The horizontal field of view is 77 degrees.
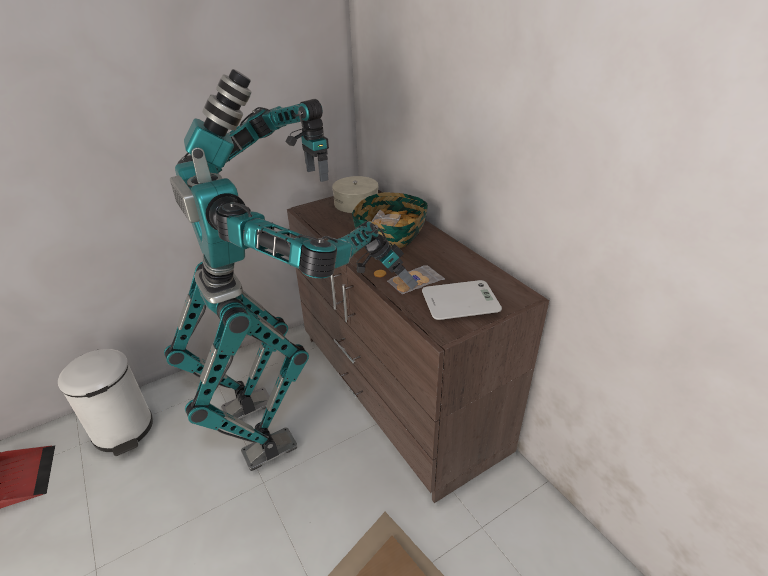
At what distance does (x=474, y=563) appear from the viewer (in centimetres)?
163.3

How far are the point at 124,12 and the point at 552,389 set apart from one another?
1.932 m

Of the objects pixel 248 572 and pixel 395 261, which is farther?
pixel 248 572

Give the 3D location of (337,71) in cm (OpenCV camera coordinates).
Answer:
(-20.2, -94.1, 209.5)

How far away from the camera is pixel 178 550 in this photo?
1.689 metres

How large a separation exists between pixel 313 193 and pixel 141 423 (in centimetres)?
127.5

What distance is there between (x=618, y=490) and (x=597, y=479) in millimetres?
79

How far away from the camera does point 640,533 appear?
154.3 cm

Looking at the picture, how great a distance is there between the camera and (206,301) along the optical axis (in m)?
1.619

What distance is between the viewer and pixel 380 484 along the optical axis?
1879 millimetres

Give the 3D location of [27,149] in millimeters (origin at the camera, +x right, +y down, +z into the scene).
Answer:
(-1217, -473, 1644)

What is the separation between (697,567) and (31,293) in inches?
96.58

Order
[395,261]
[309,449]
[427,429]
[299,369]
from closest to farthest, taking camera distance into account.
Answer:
[395,261] < [427,429] < [299,369] < [309,449]

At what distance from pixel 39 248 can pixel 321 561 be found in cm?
153.9

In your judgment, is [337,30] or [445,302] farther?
[337,30]

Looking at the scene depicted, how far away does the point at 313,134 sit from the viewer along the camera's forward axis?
154.5 cm

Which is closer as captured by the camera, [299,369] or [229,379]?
[299,369]

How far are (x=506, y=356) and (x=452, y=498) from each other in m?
0.648

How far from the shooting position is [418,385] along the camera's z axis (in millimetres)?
1540

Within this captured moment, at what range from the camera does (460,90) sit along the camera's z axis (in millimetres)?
1586

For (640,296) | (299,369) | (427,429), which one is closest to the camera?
(640,296)

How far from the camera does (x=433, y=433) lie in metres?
1.562

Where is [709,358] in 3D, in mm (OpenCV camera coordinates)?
(780, 169, 1154)
